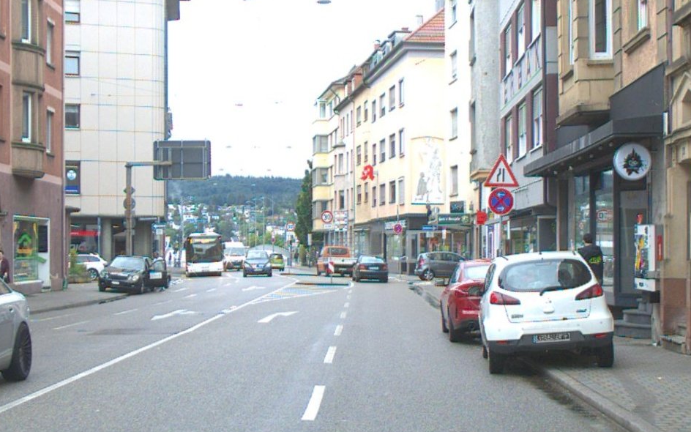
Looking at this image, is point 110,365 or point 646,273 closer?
point 110,365

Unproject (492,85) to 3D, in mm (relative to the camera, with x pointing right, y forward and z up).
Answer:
(5433, 44449, 4623)

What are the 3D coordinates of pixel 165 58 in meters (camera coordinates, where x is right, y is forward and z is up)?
(-11.26, 73.71, 9.41)

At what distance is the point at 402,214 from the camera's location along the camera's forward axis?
80048 mm

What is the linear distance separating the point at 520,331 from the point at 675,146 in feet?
16.3

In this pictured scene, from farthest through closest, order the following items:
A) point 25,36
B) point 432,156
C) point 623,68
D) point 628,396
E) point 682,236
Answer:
point 432,156, point 25,36, point 623,68, point 682,236, point 628,396

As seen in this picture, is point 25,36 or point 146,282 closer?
point 25,36

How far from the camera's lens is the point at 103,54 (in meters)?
71.5

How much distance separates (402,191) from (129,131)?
18.6 m

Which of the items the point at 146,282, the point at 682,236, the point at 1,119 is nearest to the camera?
the point at 682,236

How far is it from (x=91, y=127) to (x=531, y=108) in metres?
43.1

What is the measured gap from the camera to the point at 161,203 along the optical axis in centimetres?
7293

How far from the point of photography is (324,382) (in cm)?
1444

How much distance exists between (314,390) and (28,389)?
326cm

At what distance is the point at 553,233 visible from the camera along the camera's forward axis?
33392 mm

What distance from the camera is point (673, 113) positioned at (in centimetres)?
1917

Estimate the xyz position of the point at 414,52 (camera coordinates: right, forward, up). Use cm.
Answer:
(449, 7738, 1012)

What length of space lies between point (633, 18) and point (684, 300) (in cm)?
573

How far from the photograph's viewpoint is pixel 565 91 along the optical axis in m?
25.3

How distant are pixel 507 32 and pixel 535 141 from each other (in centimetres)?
755

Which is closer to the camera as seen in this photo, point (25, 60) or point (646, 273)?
point (646, 273)

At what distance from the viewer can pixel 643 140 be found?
67.9 feet

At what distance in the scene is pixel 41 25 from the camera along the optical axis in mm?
41413
